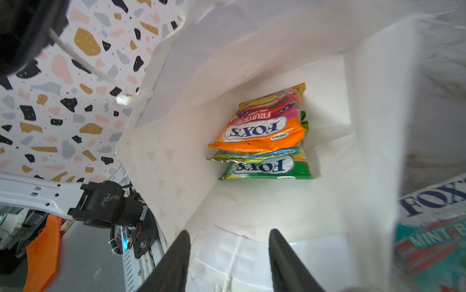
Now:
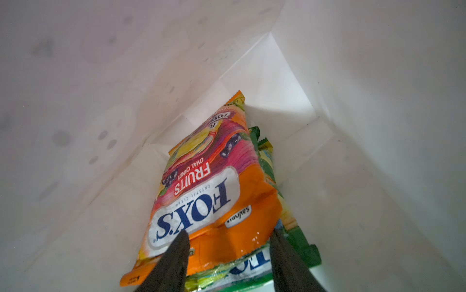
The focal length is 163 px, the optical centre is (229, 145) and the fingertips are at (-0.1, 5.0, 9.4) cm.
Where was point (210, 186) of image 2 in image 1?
[267, 123]
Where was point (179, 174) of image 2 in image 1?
[249, 113]
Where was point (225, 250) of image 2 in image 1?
[268, 147]
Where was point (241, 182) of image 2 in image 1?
[286, 123]
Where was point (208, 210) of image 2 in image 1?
[263, 132]
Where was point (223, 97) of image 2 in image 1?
[291, 83]
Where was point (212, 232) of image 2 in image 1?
[262, 140]
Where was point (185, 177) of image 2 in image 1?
[253, 115]
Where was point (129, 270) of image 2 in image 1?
[212, 142]
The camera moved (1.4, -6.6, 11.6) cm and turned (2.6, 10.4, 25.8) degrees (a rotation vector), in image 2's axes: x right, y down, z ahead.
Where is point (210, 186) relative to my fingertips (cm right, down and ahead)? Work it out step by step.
In image 1: (267, 123)
Lens distortion: small, but non-square pixels can throw off triangulation
Estimated depth: about 13.9 cm
Right of the camera: about -1.7 cm
Down from the camera: about 3.3 cm
Offset = (right, down, depth) - fingertips = (-1.7, 3.3, 13.9) - (-0.1, 5.0, 9.4) = (-1.6, -1.7, 4.5) cm
If I closed now, would that point be between the fingertips? no
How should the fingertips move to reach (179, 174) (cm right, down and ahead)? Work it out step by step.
In image 1: (249, 113)
Lens distortion: small, but non-square pixels can throw off triangulation
Estimated depth: about 16.6 cm
Right of the camera: about -5.0 cm
Down from the camera: about 2.8 cm
Offset = (right, down, depth) - fingertips = (-5.0, 2.8, 16.6) - (-0.1, 5.0, 9.4) = (-4.9, -2.2, 7.2) cm
If I closed now, would that point be between the fingertips? no
